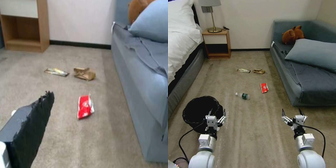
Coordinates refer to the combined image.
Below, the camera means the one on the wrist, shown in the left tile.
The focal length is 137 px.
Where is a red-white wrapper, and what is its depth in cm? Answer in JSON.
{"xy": [85, 106], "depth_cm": 80.7}
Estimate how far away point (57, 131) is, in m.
0.688
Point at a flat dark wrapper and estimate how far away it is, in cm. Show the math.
Pixel: (56, 72)
Endpoints: (45, 69), (69, 74)
Size in the image = sqrt((69 - 45)**2 + (74 - 69)**2) = 25 px
Real size ~ 21.6 cm
Depth = focal length * real size / size in the image = 137 * 21.6 / 25 = 118.4 cm
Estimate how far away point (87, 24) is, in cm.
178.1
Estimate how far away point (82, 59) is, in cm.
150.0
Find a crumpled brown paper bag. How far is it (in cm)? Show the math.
Pixel: (84, 74)
Endpoints: (74, 74), (95, 74)
Size in the image = 95 - 74 = 21 px
Real size ~ 17.6 cm
Depth = focal length * real size / size in the image = 137 * 17.6 / 21 = 114.8 cm
